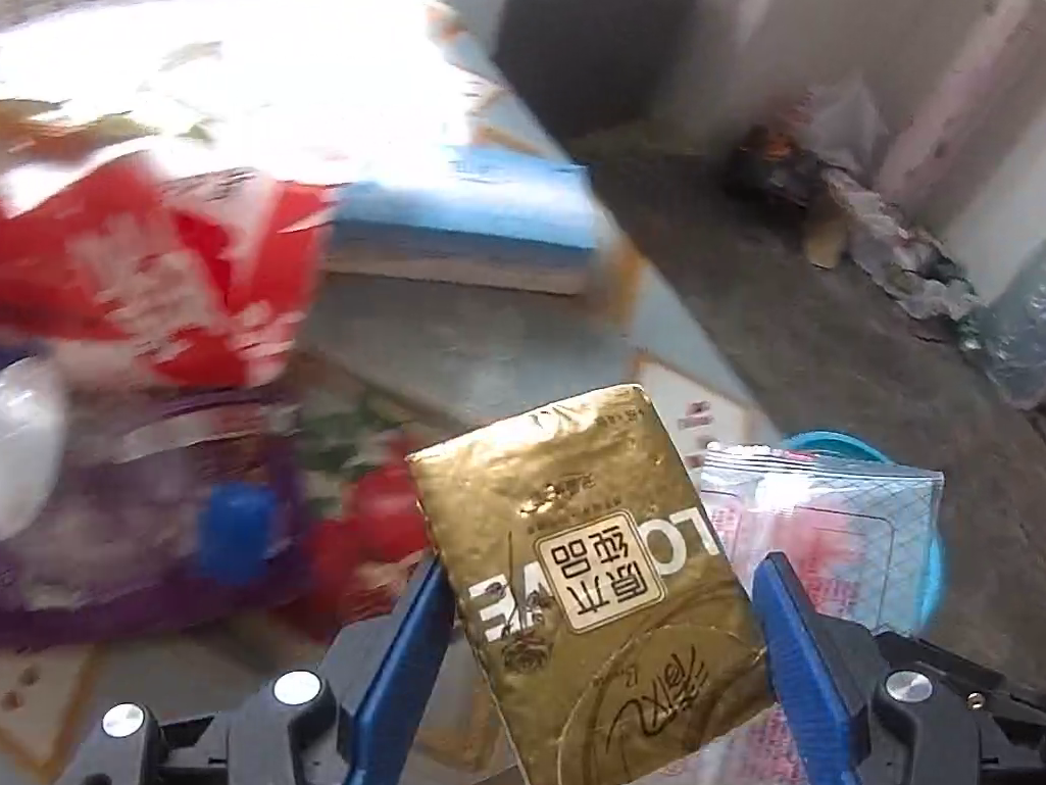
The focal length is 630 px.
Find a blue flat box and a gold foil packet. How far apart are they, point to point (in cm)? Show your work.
Blue flat box: pixel (471, 213), depth: about 28.0 cm
Gold foil packet: pixel (604, 596), depth: about 10.6 cm
Offset in the image plane: about 14.0 cm
Depth offset = 28.0 - 10.6 = 17.4 cm
Distance = sqrt(offset in the image plane^2 + depth offset^2) = sqrt(14.0^2 + 17.4^2) = 22.3 cm
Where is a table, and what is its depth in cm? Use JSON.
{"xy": [502, 336], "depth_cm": 26.8}
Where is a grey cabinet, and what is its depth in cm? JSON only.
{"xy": [594, 19], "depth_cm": 101.3}
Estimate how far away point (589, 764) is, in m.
0.093
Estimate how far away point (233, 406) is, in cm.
19.7
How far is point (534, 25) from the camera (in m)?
0.916
